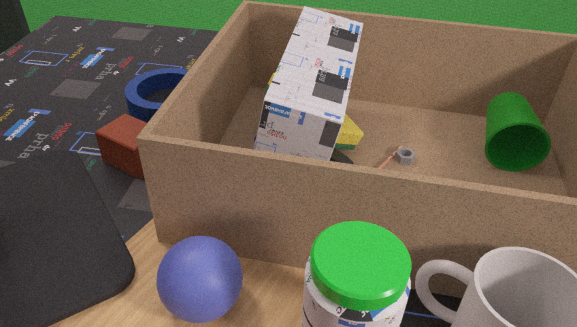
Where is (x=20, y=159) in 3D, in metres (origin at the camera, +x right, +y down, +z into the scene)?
(-0.302, -0.004, 0.547)

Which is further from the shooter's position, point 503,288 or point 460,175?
point 460,175

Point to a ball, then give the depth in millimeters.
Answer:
(199, 279), 350 millimeters

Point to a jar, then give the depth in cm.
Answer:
(356, 278), 29.0 cm

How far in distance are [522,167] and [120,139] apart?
0.437 m

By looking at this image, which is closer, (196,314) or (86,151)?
(196,314)

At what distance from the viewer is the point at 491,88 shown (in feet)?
1.972

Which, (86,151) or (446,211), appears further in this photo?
(86,151)

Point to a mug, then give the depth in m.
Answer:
[508, 289], 0.374 m

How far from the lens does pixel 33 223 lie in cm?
45.5

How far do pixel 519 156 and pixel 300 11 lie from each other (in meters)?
0.307

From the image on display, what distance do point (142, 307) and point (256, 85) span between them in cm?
36.2

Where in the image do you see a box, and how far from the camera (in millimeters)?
(310,87), 434 millimeters

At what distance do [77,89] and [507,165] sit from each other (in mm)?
559

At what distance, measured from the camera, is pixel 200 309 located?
353 mm

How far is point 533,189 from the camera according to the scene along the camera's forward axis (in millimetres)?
518

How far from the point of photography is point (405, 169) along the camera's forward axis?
0.540 metres

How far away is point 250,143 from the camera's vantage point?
571mm

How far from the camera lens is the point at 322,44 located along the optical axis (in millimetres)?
494

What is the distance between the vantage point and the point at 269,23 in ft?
2.002

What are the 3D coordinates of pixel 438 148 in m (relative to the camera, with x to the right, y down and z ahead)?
(0.176, -0.017, 0.571)
